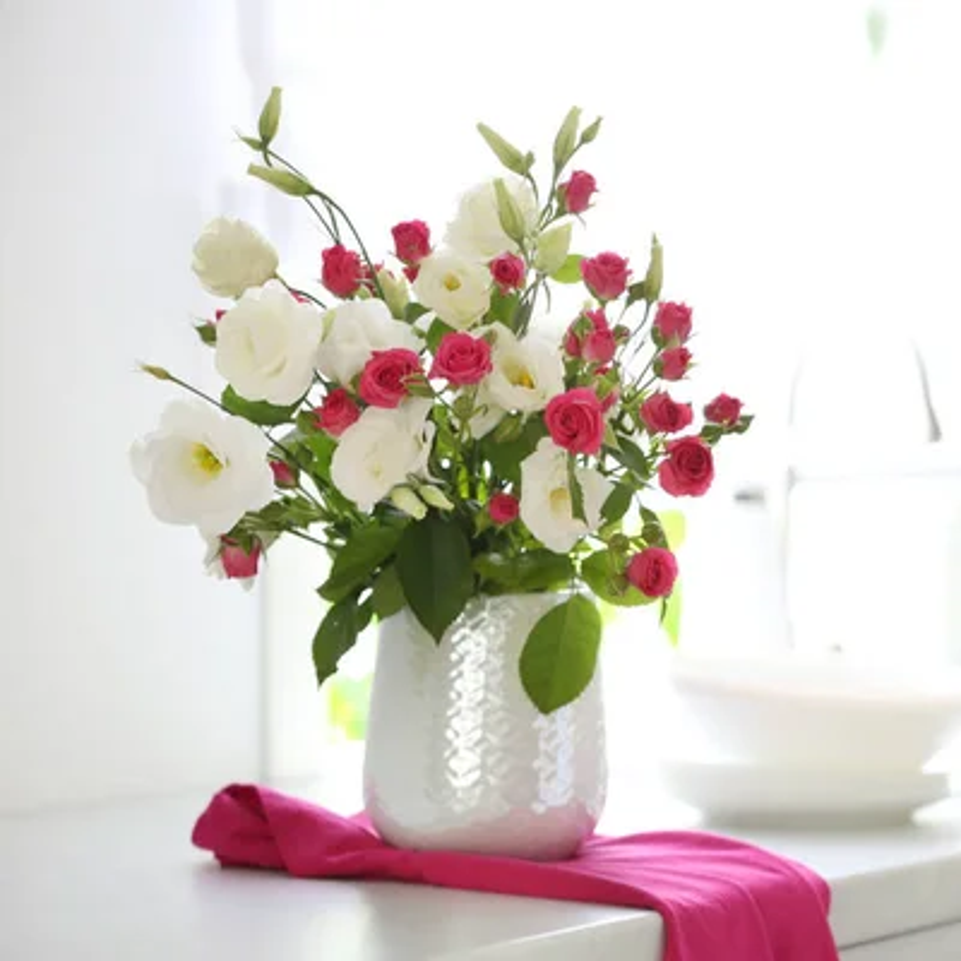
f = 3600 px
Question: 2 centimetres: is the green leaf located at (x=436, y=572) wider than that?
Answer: yep

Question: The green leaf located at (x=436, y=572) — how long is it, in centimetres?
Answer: I make the green leaf located at (x=436, y=572) about 7 centimetres.

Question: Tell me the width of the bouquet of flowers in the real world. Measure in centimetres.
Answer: It measures about 33 centimetres.

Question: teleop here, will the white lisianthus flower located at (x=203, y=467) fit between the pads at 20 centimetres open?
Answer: yep

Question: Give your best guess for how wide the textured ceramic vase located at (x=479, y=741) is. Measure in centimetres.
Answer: About 16 centimetres.

